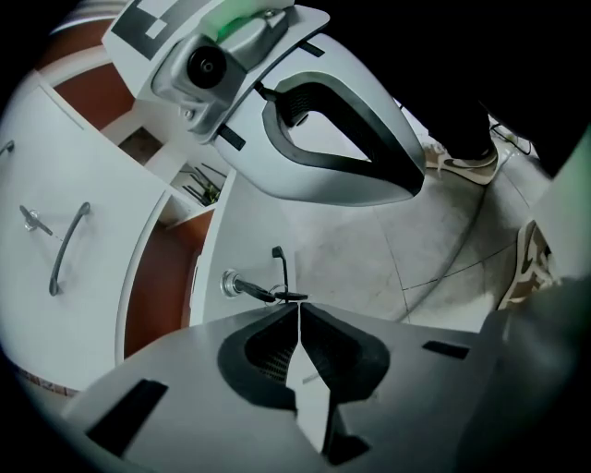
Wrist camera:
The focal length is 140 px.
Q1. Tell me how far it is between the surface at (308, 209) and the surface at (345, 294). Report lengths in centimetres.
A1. 23.2

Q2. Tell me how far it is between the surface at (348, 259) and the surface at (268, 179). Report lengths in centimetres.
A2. 23.7

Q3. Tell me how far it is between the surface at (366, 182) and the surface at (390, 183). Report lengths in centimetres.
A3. 1.5

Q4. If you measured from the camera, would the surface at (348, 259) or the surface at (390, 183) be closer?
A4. surface at (390, 183)

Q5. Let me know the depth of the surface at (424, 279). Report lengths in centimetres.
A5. 18.1

